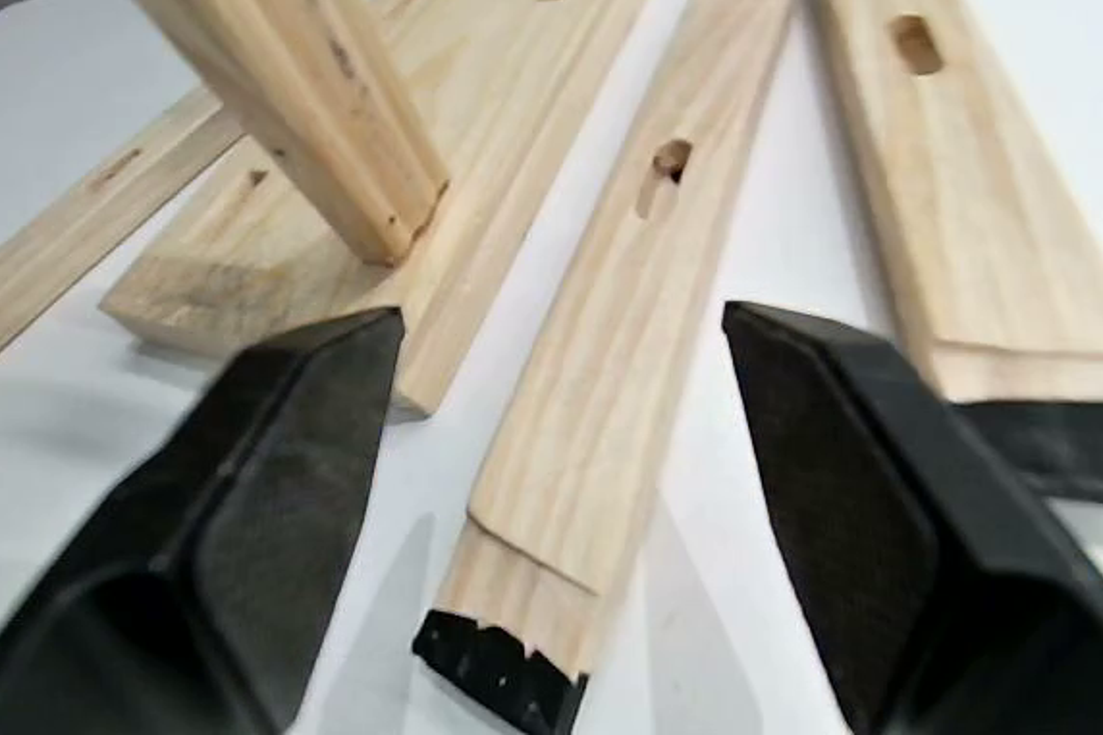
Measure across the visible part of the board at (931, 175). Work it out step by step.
Physical size ≈ 4.4 cm
Endpoints: (872, 207), (1030, 122)
Apparent size = sqrt((1030 - 872)^2 + (207 - 122)^2) = 179 px
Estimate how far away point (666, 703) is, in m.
0.11
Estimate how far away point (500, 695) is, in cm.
11.0
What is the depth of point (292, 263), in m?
0.19
